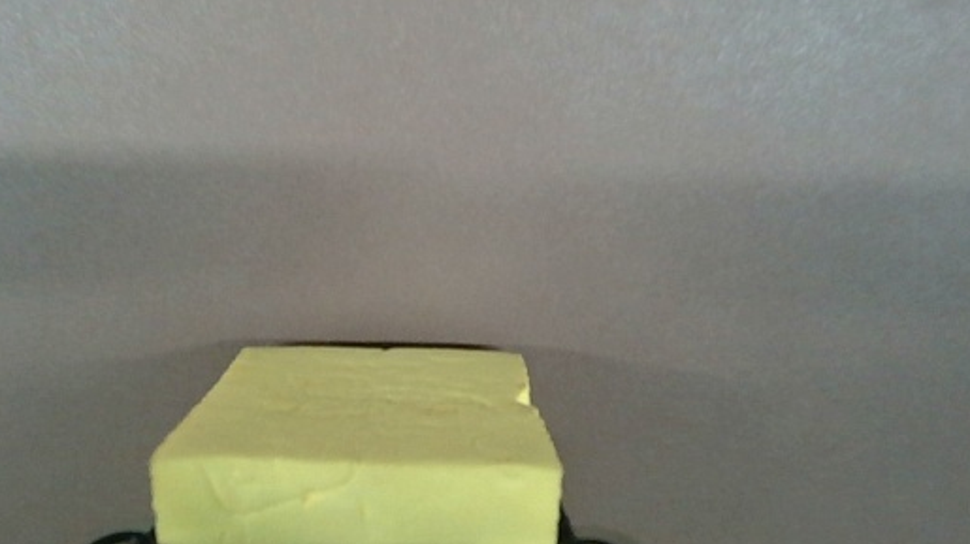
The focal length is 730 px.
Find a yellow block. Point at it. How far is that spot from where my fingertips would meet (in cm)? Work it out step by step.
Where the fingertips would meet: pixel (376, 507), depth ≈ 16.4 cm
Yellow block: pixel (355, 501), depth ≈ 11.1 cm
Ahead = object depth - fingertip depth = 11.1 - 16.4 = -5.3 cm
Right of the fingertips ≈ 0.0 cm
Down from the fingertips ≈ -2.1 cm
Total distance = sqrt(ahead^2 + right^2 + down^2) = sqrt((-5.3)^2 + 0.0^2 + (-2.1)^2) = 5.7 cm
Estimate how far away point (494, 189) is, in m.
0.167
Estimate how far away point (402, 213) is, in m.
0.168
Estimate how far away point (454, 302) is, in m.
0.171
